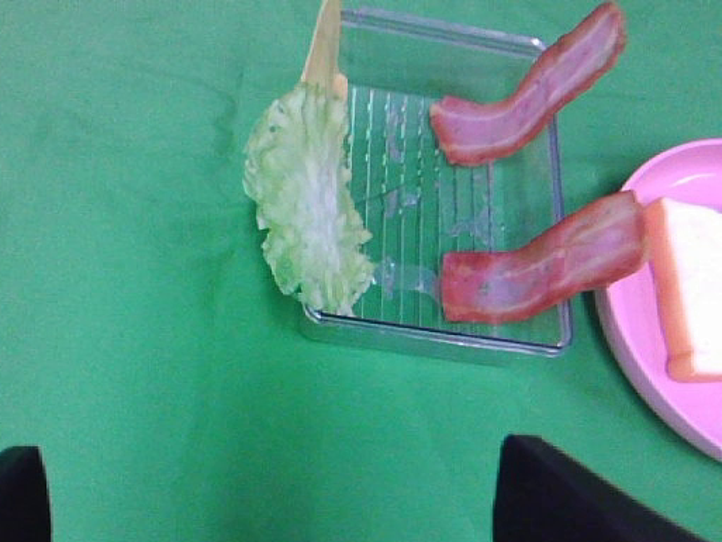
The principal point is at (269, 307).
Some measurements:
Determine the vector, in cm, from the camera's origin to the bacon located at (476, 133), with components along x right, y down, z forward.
12.8, -10.7, 43.0
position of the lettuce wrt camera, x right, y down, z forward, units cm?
1.2, -6.5, 32.5
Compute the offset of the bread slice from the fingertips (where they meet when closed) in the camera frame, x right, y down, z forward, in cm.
23.9, -7.5, 28.4
